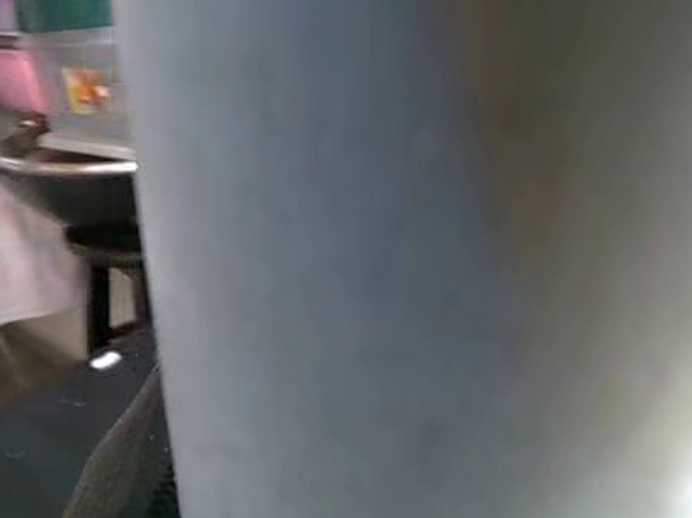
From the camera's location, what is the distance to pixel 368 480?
0.187 feet

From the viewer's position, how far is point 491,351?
5.1cm

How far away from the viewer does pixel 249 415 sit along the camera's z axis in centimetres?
5.7

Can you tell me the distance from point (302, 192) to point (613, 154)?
0.023 meters

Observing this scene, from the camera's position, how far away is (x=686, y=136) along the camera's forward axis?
46mm

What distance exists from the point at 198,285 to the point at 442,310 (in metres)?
0.022

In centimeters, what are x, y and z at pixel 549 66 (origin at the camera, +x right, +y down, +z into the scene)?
(1.4, -1.3, 4.3)

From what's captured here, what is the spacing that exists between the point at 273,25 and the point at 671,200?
0.105 ft

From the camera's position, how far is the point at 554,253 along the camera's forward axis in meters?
0.048

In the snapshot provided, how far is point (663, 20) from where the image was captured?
0.140 ft

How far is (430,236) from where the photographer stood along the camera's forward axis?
4.8cm

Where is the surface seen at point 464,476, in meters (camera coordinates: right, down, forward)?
(0.010, 0.019, 0.056)

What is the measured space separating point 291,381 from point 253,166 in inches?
0.76

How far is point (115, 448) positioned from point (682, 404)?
2.30 inches

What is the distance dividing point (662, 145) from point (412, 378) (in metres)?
0.026

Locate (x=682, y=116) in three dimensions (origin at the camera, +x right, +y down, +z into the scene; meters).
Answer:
(0.024, -0.010, 0.045)

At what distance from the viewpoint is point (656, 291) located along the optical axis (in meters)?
0.050

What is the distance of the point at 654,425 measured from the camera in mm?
55
